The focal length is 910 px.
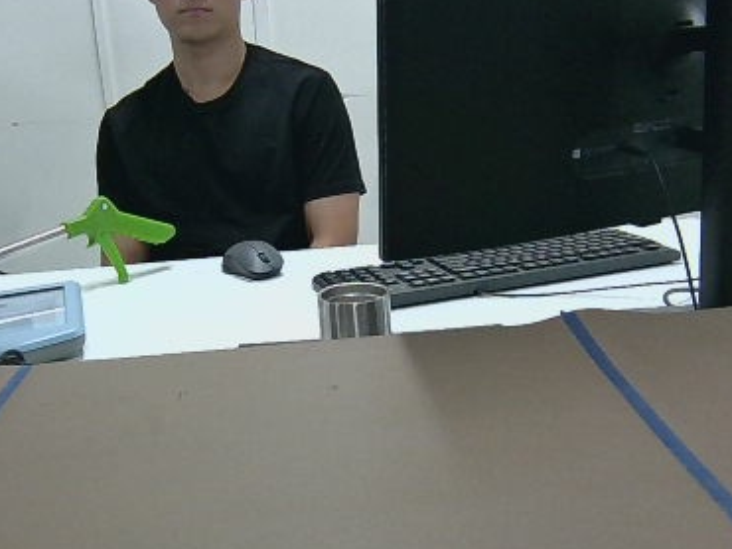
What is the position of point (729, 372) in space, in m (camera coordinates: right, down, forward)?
(0.224, 0.061, 0.578)

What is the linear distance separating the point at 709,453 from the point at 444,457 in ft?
0.44

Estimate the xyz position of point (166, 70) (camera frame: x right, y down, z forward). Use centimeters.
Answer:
(-35.7, -36.6, 162.8)

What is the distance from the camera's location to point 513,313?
101.9 cm

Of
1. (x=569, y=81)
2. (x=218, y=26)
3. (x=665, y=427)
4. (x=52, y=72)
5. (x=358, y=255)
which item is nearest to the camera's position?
(x=665, y=427)

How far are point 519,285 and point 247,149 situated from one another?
1.974 ft

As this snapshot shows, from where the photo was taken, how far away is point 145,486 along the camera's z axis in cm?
47.3

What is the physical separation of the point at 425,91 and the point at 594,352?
235 millimetres

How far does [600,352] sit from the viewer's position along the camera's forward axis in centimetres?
62.3

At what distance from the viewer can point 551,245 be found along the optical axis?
121.7 centimetres

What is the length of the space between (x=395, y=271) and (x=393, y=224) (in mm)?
411

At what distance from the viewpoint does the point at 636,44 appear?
2.521ft

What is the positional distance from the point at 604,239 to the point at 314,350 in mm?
671

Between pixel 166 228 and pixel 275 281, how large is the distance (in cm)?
20.8

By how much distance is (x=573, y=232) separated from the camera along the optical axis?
79.7 cm

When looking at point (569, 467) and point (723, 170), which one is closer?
point (569, 467)

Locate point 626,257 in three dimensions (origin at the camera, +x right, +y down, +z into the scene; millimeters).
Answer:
(323, -20, 1159)

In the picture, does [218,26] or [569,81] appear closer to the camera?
[569,81]

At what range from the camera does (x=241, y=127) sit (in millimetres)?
1527

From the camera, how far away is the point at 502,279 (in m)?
1.10

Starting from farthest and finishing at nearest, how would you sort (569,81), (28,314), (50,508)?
(28,314) > (569,81) > (50,508)

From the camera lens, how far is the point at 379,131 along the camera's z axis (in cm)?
72.0
